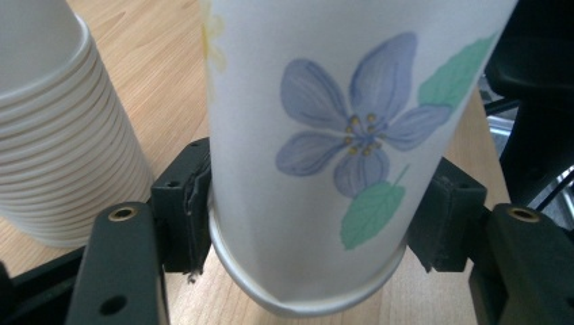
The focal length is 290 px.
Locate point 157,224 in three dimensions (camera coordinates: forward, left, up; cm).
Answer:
(7.4, 3.3, -1.5)

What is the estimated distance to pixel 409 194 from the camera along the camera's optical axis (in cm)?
6.4

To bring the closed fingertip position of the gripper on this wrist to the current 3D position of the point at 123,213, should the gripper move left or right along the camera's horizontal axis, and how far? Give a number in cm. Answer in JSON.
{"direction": "left", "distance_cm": 4.4}

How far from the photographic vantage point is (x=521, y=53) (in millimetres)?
299

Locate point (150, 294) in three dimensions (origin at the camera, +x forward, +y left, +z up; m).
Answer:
(0.049, 0.023, -0.022)

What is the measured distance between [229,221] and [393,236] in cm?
4.1

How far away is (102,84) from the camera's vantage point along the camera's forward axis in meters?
0.125

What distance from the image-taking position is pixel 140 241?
0.197 ft

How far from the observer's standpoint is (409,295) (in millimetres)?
160

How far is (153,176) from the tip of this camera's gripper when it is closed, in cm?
12.7

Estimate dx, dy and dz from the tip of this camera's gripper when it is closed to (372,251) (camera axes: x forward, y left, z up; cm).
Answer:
(-3.5, -1.7, -2.7)

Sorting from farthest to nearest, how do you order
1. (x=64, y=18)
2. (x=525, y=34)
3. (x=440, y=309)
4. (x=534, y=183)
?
1. (x=534, y=183)
2. (x=525, y=34)
3. (x=440, y=309)
4. (x=64, y=18)

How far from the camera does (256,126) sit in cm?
5.3

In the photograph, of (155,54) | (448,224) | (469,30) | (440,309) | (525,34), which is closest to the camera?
(469,30)

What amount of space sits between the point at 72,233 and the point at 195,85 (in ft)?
0.495

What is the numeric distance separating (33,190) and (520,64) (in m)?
0.388

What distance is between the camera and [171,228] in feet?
0.246

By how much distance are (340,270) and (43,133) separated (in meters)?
0.114

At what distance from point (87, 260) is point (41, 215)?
0.107 m

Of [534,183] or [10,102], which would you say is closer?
[10,102]

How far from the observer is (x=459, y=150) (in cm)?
23.4

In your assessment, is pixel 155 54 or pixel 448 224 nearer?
pixel 448 224

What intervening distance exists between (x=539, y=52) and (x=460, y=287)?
280mm

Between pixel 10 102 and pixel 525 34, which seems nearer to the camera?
pixel 10 102

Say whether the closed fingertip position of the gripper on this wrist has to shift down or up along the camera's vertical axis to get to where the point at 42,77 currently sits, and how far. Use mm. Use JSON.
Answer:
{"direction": "up", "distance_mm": 24}

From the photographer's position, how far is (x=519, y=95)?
0.902ft

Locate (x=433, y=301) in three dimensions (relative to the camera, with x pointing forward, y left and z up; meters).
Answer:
(0.159, -0.080, -0.076)
